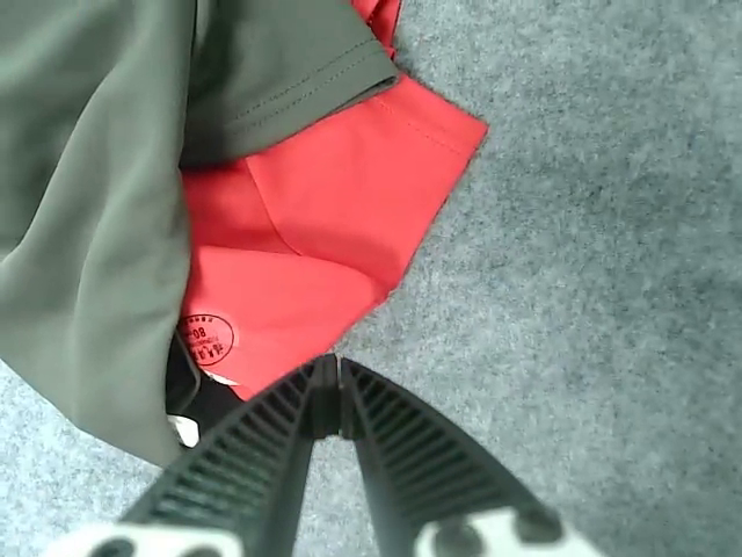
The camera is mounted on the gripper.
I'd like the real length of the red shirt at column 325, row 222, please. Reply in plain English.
Judging from the image, the red shirt at column 325, row 222 is about 15.2 cm long.
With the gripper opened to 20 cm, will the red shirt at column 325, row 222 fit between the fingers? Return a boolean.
True
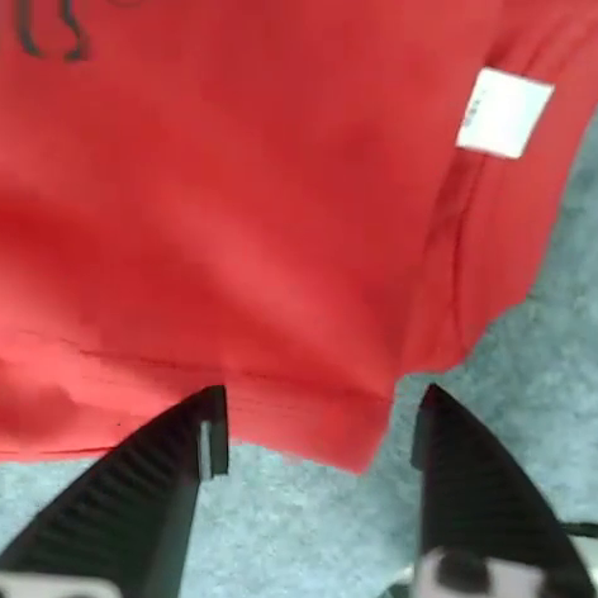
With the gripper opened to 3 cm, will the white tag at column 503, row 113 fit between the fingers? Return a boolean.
True
